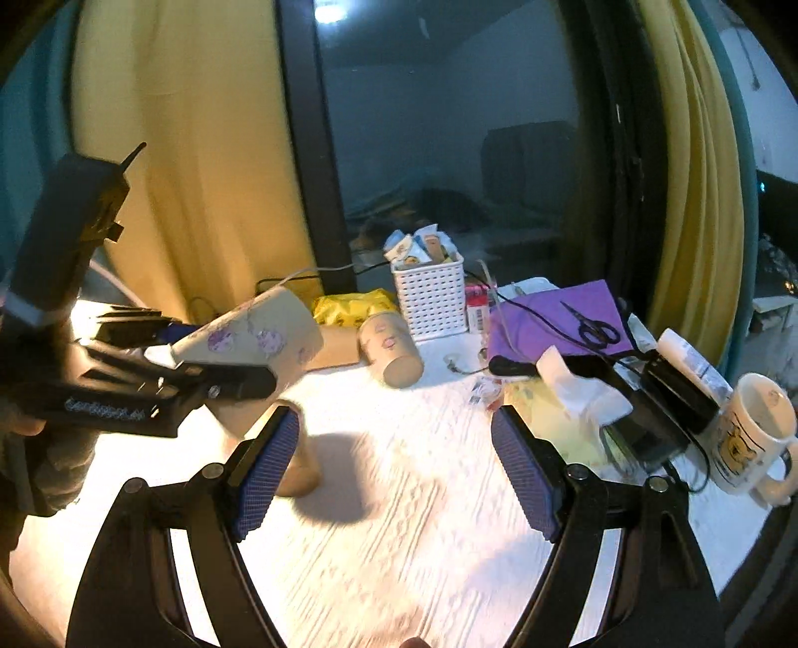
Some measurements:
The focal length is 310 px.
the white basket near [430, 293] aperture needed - 10 cm
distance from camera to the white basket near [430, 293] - 43 cm
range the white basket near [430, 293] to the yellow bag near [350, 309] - 12 cm
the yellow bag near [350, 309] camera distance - 46 cm
